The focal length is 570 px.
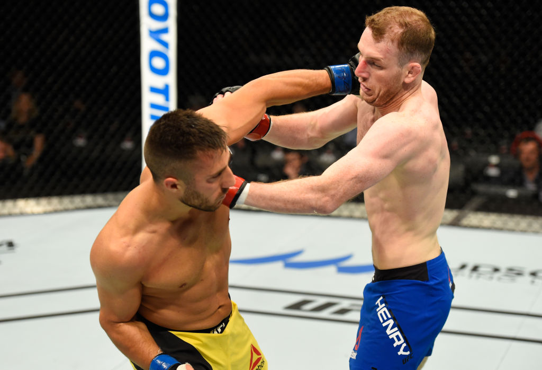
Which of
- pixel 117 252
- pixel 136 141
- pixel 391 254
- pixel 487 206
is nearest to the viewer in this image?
pixel 117 252

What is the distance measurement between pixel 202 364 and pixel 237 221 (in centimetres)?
294

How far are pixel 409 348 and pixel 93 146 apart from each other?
5.13m

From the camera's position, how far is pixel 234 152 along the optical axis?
17.9ft

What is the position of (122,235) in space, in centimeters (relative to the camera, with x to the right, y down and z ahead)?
(-36, 12, 138)

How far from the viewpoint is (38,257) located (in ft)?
11.9

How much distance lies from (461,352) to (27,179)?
443 cm

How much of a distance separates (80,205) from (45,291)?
1.71m

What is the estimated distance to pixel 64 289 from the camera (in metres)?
3.16

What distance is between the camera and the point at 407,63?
5.14ft

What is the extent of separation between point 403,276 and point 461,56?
15.8ft

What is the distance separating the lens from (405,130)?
1.52 m

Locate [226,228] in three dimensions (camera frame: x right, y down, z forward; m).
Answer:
(-0.12, 0.12, 1.59)

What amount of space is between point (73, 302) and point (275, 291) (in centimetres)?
107

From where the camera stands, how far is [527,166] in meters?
4.73

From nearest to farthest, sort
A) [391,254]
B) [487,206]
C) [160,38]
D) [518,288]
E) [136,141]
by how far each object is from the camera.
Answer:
[391,254]
[518,288]
[160,38]
[487,206]
[136,141]

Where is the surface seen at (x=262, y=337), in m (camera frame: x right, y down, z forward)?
(-0.04, 0.70, 2.62)

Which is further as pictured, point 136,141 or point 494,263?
point 136,141

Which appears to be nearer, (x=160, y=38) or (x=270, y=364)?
(x=270, y=364)

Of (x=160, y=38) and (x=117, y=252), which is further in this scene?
(x=160, y=38)

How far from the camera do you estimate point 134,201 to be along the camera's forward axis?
1430mm

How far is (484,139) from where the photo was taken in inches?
230

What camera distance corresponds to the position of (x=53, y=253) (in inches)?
146
